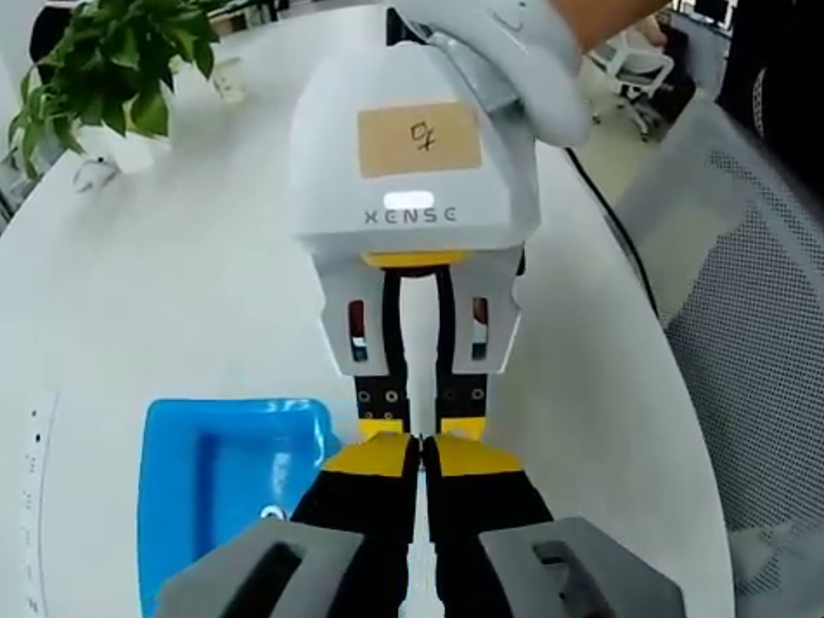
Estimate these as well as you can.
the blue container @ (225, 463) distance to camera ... 194 millimeters
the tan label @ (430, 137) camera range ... 73 millimeters
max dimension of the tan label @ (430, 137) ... 26 millimeters
